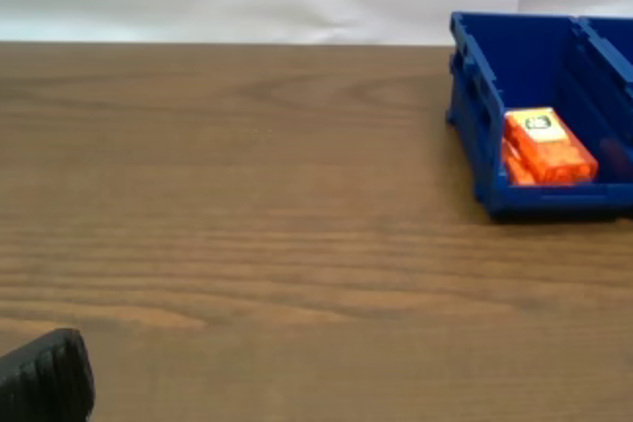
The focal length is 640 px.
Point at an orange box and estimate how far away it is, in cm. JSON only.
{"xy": [559, 161], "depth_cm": 38.4}
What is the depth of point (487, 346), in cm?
31.6
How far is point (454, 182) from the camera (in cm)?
43.5
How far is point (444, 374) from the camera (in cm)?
30.1
